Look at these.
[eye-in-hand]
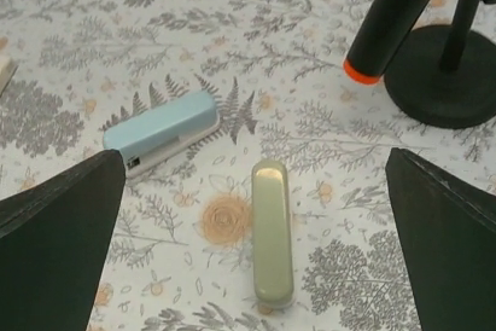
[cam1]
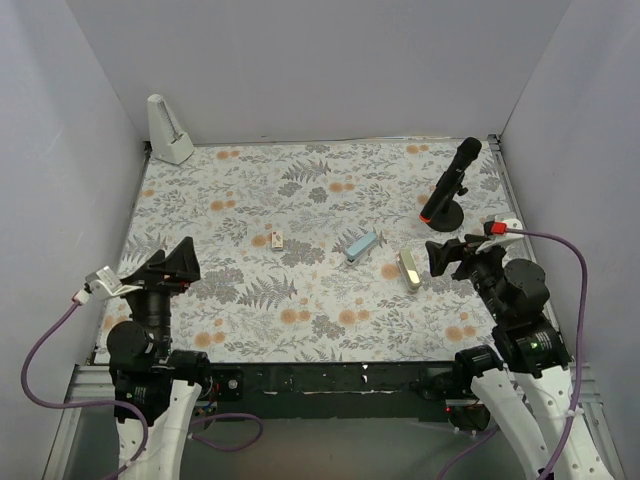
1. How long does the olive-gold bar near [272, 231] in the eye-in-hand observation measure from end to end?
10.9 cm.
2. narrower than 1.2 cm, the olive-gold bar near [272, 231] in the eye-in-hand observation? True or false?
false
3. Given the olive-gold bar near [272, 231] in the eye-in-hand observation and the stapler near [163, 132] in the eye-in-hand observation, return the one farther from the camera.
The stapler.
